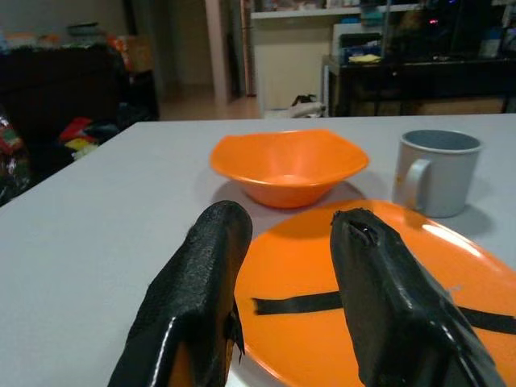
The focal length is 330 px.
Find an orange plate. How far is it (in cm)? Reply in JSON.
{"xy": [285, 169], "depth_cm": 44.9}
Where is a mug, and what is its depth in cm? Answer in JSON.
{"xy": [436, 159], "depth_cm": 33.0}
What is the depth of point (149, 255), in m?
0.32
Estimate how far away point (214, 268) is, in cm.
6.5
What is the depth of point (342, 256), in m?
0.09
